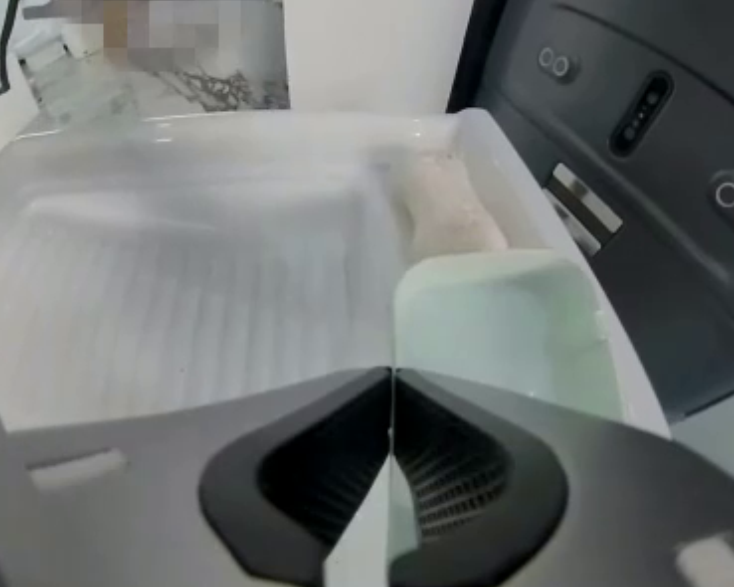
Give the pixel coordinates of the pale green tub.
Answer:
(506, 317)

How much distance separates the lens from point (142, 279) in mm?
200

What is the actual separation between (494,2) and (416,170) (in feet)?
1.084

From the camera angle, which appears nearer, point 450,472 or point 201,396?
point 450,472

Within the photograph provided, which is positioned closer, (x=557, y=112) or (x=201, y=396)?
(x=201, y=396)

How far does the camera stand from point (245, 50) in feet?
1.631

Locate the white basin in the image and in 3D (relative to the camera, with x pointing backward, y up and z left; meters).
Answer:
(150, 271), at (-0.203, 0.010, 0.162)

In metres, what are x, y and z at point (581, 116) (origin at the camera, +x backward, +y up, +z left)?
(-0.226, 0.172, -0.221)

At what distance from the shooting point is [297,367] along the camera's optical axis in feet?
0.627

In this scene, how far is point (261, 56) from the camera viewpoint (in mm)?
515

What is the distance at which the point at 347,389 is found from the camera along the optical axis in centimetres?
9.8

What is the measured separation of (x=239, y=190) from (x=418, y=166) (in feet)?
0.440

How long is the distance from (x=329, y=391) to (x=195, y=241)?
181mm

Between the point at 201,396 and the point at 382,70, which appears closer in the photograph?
the point at 201,396

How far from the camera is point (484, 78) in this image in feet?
1.091

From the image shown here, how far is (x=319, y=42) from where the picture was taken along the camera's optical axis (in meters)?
0.289

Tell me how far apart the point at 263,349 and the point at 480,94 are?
1.400 feet

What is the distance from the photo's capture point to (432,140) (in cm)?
20.4

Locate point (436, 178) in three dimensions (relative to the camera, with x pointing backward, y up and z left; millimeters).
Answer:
(-169, 69, -42)
